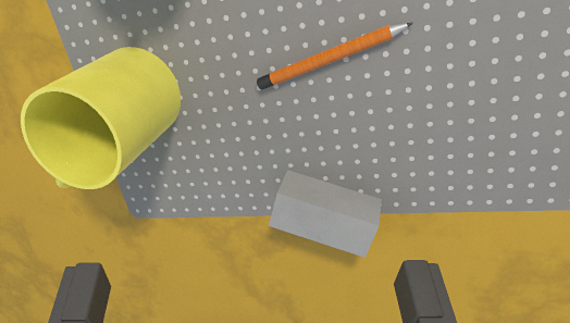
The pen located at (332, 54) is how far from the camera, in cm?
34.2 cm.
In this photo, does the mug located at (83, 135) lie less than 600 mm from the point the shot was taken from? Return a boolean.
True
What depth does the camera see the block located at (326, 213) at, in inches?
14.6 in.
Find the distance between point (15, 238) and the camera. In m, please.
0.534 m.
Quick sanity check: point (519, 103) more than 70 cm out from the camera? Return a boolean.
False
